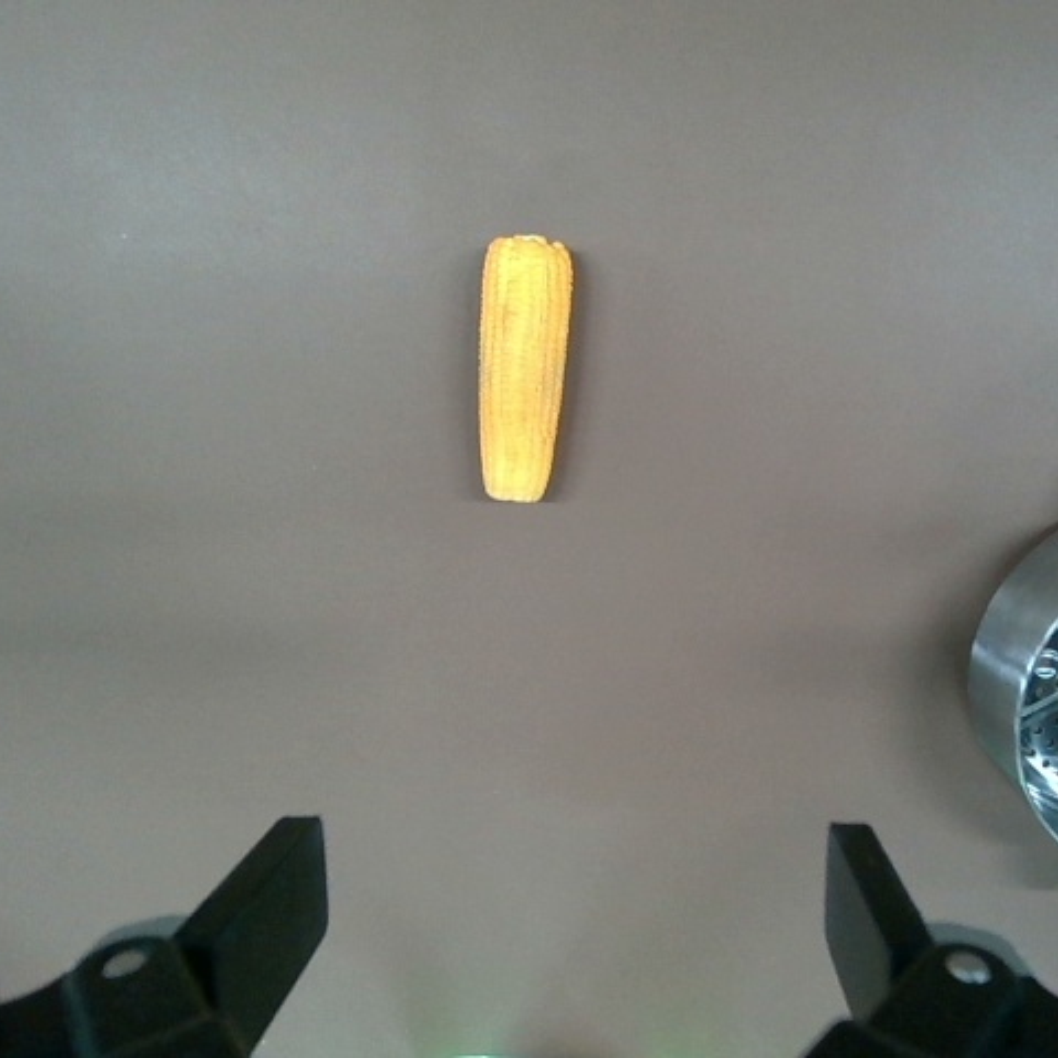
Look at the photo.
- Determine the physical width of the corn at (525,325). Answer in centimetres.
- 4.7 centimetres.
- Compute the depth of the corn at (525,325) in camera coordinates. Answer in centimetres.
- 48.3 centimetres.
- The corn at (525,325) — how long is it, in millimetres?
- 152 millimetres.
